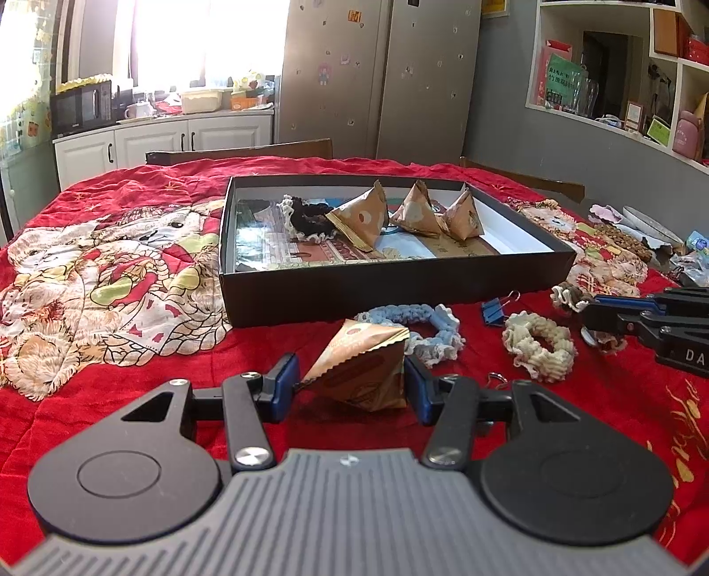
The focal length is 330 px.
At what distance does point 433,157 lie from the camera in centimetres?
149.2

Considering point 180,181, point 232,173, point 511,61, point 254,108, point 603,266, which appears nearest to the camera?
point 603,266

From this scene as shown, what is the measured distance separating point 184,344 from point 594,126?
1307 millimetres

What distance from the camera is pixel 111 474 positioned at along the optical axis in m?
0.044

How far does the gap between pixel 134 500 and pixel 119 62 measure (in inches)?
94.88

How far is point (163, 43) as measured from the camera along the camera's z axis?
1440 mm

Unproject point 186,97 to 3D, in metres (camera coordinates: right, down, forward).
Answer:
(-0.896, -1.006, 1.435)

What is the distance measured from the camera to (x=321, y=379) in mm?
131

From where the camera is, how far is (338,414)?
0.156 meters

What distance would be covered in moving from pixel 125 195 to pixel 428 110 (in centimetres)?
138.0

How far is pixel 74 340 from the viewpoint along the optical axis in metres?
0.165

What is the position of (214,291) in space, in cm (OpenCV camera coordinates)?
(-10.2, 0.7, 23.2)

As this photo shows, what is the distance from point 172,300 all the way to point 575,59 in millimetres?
1601

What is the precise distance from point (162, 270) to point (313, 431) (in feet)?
0.619

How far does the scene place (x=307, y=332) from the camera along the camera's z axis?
20.6 centimetres

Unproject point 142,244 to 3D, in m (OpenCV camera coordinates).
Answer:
(-0.207, -0.037, 0.280)

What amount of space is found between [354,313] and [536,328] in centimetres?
13.6

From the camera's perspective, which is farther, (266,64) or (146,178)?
(266,64)

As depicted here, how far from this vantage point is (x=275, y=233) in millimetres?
307

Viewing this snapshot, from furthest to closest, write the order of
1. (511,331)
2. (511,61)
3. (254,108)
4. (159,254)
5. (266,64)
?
(266,64), (254,108), (511,61), (159,254), (511,331)

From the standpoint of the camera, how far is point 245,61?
164.9cm

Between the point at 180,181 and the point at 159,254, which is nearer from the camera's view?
the point at 159,254

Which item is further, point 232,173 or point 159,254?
point 232,173
